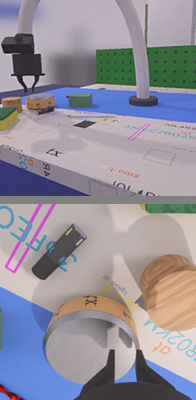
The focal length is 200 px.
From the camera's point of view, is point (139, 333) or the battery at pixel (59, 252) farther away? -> point (139, 333)
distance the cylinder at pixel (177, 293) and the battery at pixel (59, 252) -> 91 mm
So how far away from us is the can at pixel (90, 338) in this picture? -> 163 mm
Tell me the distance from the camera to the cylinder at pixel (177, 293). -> 135 mm
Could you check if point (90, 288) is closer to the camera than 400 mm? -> yes
